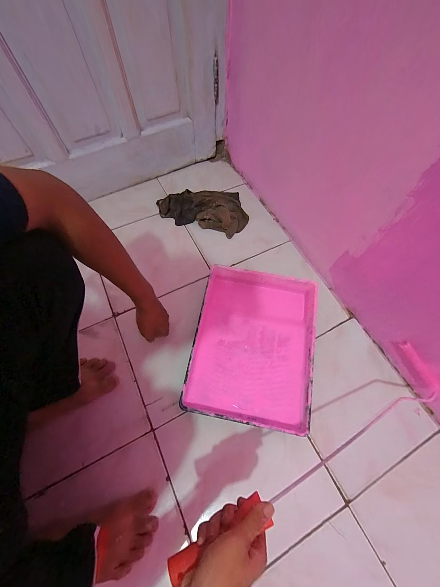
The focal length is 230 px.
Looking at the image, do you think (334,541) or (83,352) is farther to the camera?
(83,352)

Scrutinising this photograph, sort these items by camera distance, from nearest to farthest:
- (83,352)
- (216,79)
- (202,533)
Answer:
1. (202,533)
2. (83,352)
3. (216,79)

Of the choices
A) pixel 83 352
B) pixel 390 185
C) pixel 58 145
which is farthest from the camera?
pixel 390 185

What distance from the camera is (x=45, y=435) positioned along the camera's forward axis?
1.635ft

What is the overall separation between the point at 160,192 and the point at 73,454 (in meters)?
0.79

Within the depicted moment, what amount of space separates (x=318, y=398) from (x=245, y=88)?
0.95 meters

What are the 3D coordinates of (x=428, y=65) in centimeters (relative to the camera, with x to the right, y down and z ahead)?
(61.0, -66.5, 67.5)

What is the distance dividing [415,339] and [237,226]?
1.811ft

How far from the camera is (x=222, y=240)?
752 mm

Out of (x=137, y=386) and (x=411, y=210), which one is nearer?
(x=411, y=210)

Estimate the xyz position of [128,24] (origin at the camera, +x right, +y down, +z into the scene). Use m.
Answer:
(-0.166, -0.490, 0.422)

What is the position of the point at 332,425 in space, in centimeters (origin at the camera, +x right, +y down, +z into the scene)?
(25.0, 29.5, 51.6)

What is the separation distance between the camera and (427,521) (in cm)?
45.5

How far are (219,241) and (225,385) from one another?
1.436 ft

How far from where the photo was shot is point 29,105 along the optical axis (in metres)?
0.56

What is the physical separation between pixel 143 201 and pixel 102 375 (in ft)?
1.96

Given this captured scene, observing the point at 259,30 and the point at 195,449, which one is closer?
the point at 195,449

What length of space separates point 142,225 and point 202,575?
80.4cm

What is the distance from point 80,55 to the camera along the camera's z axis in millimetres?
496

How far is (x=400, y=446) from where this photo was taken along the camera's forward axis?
0.51 metres

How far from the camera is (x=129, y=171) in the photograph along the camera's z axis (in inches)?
31.74

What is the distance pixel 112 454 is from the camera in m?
0.49

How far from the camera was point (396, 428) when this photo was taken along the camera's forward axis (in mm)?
520
